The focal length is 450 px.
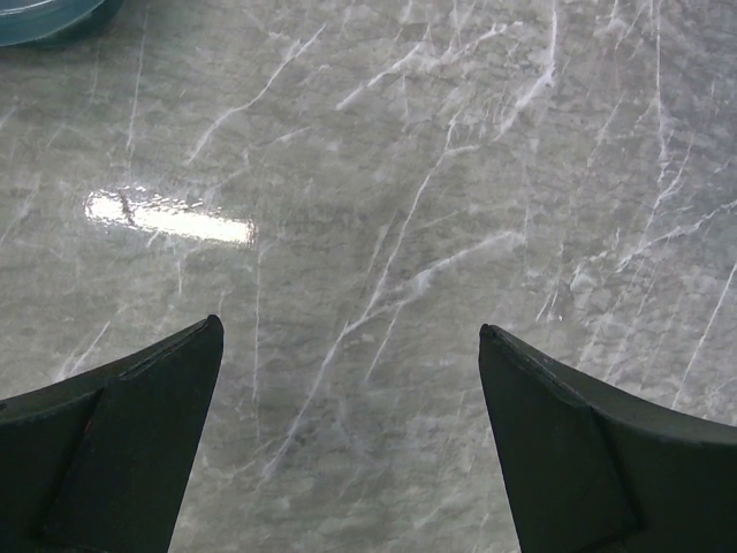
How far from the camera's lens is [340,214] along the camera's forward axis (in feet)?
0.99

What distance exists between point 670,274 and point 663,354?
0.225ft

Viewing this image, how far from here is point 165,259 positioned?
10.66 inches

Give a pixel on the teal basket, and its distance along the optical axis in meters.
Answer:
(46,19), 0.190 meters

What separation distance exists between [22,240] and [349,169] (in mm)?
196

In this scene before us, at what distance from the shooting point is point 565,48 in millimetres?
357

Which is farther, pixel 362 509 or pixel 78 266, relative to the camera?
pixel 362 509

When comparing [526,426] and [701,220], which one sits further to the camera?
[701,220]

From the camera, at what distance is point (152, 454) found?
10.4cm

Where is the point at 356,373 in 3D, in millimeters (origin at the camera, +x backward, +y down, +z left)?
(-304, 63, 7)

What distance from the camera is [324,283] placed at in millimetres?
298

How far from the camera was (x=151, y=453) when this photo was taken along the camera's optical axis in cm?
10.3

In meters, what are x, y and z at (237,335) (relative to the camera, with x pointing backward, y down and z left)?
(-0.282, 0.035, 0.081)

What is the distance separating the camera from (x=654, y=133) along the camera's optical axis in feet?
1.25

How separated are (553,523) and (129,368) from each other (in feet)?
0.32

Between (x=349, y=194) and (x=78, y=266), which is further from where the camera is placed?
(x=349, y=194)

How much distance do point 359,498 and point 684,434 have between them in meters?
0.28

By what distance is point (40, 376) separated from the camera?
0.25m
